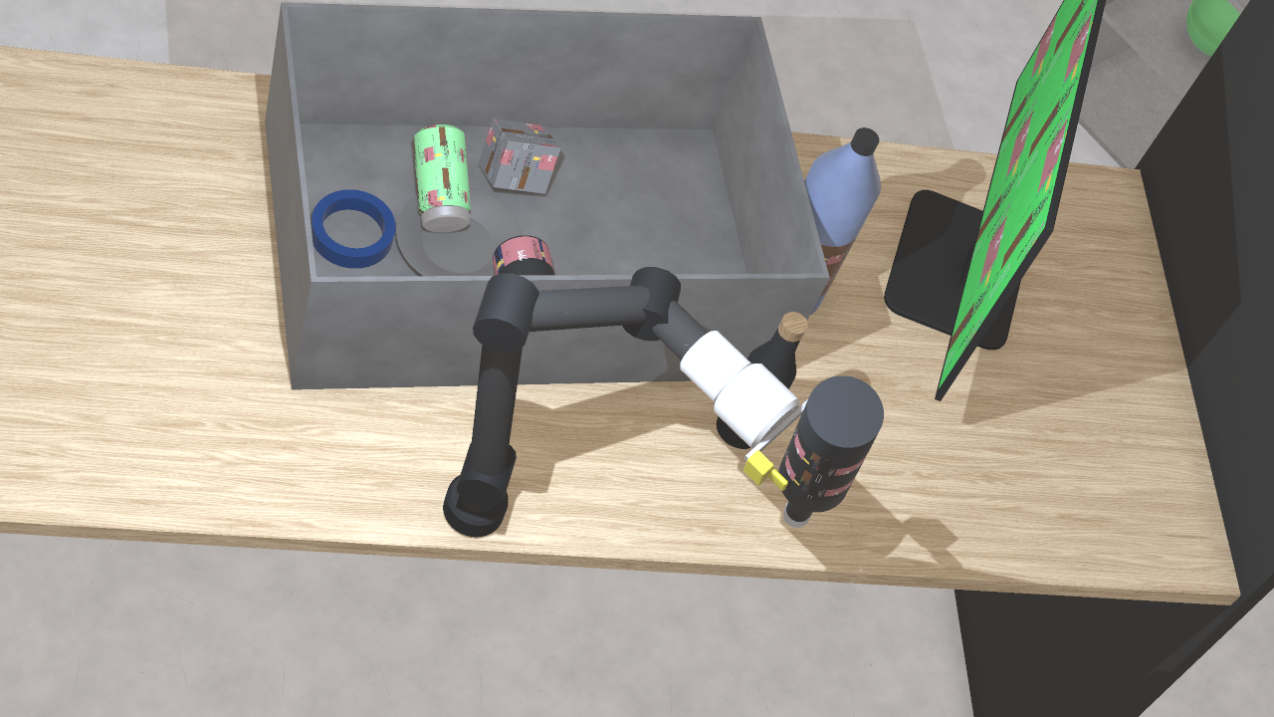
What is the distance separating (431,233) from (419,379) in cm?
22.3

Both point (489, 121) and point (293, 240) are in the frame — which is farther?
point (489, 121)

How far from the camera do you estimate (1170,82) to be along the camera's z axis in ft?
12.93

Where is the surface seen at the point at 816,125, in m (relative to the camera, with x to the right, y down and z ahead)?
(0.344, -0.445, 4.005)

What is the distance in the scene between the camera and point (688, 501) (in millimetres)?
2478

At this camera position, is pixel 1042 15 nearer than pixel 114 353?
No

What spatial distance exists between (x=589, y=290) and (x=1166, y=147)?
108.6cm

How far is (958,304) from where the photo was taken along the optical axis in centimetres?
262.6

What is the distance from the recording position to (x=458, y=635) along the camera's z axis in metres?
3.24

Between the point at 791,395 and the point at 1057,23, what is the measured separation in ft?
2.65

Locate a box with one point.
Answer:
(519, 156)

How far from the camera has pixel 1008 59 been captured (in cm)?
422.8

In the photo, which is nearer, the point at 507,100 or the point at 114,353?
the point at 114,353

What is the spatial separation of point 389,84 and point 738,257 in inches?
19.46

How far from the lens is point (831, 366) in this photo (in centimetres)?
263.6

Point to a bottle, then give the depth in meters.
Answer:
[829, 446], 2.029 meters

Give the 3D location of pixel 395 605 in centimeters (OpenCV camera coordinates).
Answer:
(-37.4, 38.4, 324.6)

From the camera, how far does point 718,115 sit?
277.9 centimetres

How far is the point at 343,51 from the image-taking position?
2.54 meters
